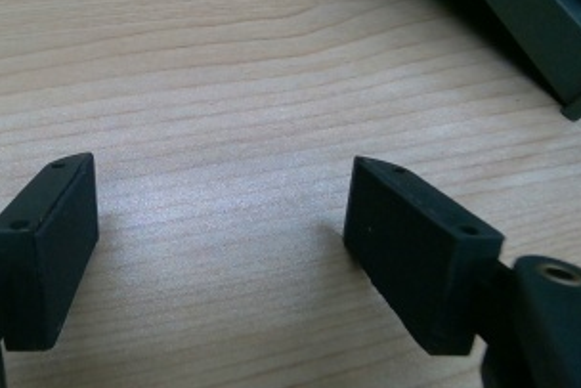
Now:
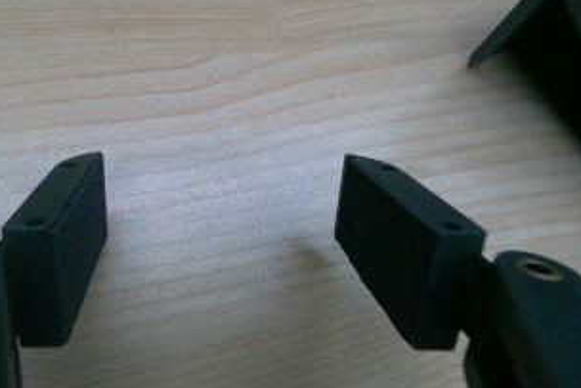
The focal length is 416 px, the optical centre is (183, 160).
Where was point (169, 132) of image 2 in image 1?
[278, 74]
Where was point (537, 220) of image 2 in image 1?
out of view
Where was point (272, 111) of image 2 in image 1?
[373, 54]
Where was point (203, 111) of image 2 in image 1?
[308, 55]
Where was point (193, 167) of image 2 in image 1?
[305, 103]
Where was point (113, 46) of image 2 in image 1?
[216, 1]
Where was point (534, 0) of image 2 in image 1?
out of view
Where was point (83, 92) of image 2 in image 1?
[194, 40]
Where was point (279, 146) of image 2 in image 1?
[384, 84]
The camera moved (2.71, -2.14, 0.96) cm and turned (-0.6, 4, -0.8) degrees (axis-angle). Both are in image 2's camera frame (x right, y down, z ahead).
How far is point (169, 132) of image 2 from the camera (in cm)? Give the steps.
Same point in image 1: (278, 74)
Lens distortion: small
With the camera's turn undone = (278, 74) rotated by (0.6, -4, 0.8) degrees = (249, 72)
Shift in x = 249 - 169 = 80 px
Pixels from centre = 249 - 183 = 66 px
Depth = (focal length × move right - pixels from centre × move ahead) / shift = (416 × 2.71 - 66 × 0.96) / 80 = (1127.36 - 63.36) / 80 = 1064 / 80 = 13.3 cm
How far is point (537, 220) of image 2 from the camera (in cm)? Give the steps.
Same point in image 1: out of view, so can't triangulate
Depth ≈ 12.6 cm
